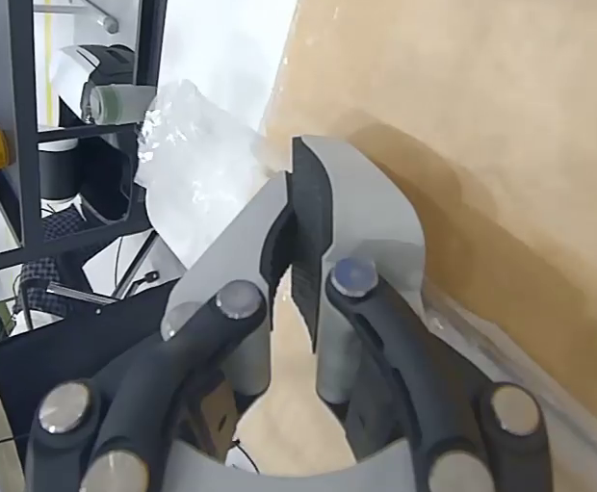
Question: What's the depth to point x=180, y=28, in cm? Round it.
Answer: about 45 centimetres

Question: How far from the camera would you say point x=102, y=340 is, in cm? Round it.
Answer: about 91 centimetres

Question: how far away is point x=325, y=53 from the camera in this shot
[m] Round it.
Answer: about 0.12 metres

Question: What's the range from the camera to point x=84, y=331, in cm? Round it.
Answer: about 95 centimetres

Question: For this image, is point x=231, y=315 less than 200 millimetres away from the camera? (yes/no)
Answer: yes

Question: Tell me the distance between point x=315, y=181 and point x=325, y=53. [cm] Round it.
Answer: about 5 centimetres

